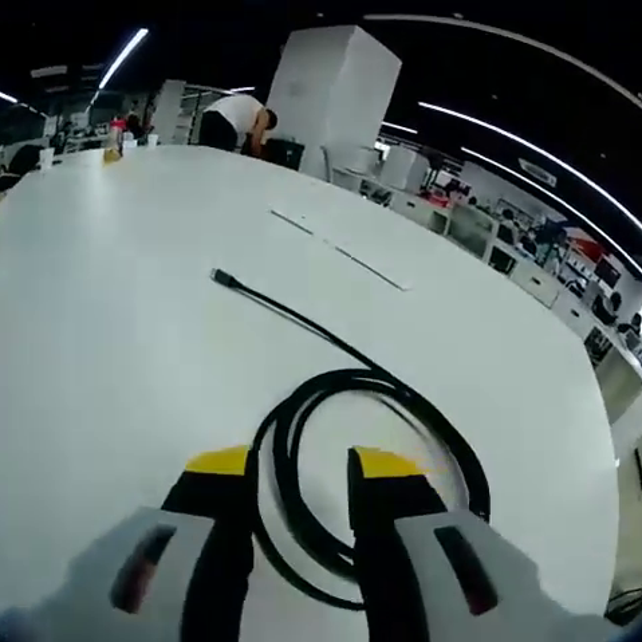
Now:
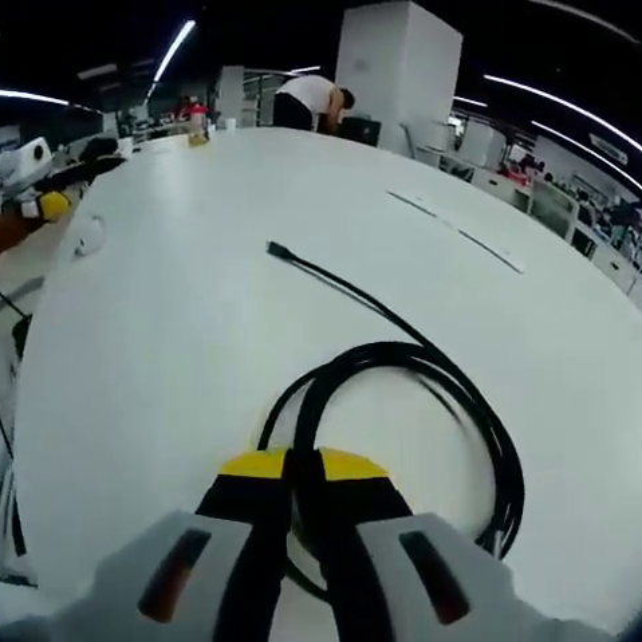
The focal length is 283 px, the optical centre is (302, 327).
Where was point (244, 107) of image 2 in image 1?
[179, 124]
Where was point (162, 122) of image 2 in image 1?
[97, 132]
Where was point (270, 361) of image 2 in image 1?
[69, 393]
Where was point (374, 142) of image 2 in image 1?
[296, 165]
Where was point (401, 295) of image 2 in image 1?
[228, 323]
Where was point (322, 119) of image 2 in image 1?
[248, 139]
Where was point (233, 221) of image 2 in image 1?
[95, 246]
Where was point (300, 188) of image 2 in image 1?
[178, 209]
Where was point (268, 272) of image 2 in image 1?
[100, 300]
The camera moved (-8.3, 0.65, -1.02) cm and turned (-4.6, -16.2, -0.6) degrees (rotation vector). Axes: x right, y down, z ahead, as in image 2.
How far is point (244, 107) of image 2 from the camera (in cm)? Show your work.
Match in image 1: (179, 124)
Lens distortion: too large to triangulate
Depth ≈ 527.3 cm
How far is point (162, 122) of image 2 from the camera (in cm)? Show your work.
Match in image 1: (97, 132)
Lens distortion: too large to triangulate
Depth ≈ 443.7 cm
